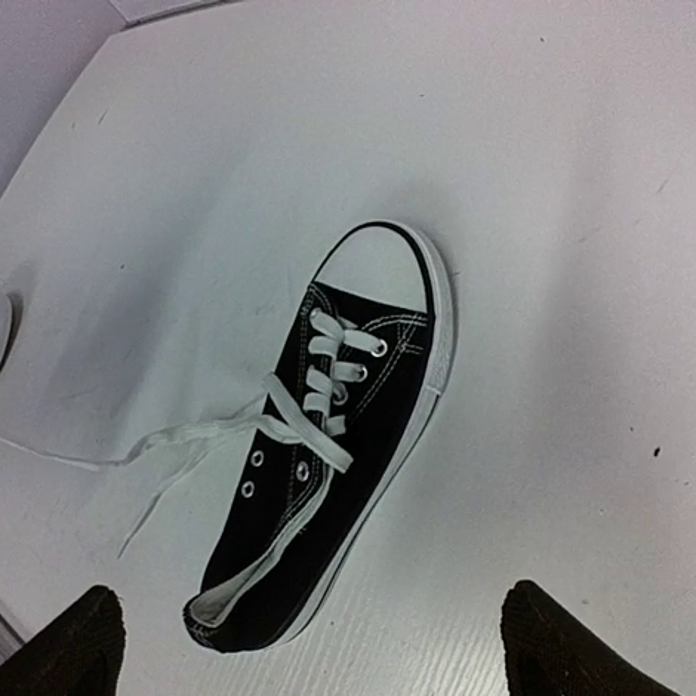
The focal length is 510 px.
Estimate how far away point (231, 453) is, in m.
0.313
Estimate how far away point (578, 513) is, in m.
0.224
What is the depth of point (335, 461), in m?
0.227
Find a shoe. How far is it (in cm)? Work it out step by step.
Pixel: (365, 359)
Edge pixels: (263, 417), (393, 476)
Apparent span = √((393 − 263)² + (476 − 417)²) = 143 px
Physical span ≈ 7.2 cm
Distance = focal length × physical span / apparent span = 510 × 7.2 / 143 = 25.7 cm
